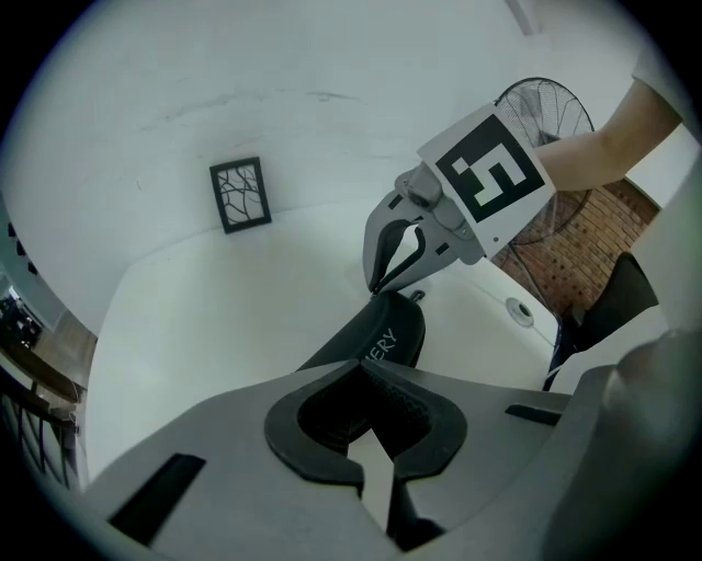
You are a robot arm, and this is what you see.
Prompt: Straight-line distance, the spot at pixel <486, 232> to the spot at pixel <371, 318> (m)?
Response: About 0.111 m.

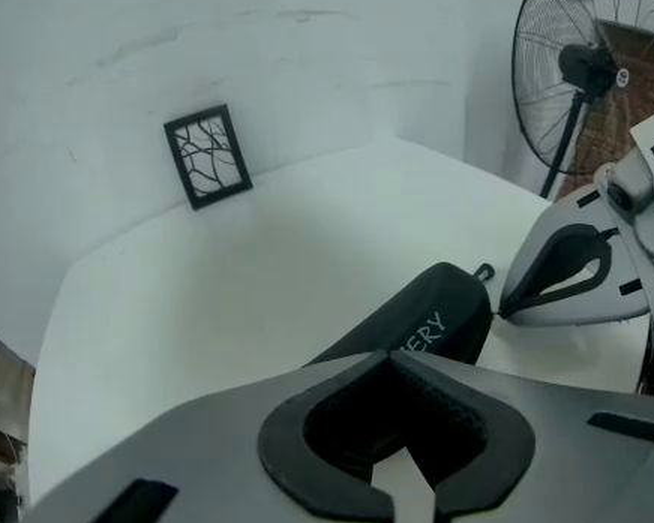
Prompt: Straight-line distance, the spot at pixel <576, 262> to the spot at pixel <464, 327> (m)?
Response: About 0.108 m.

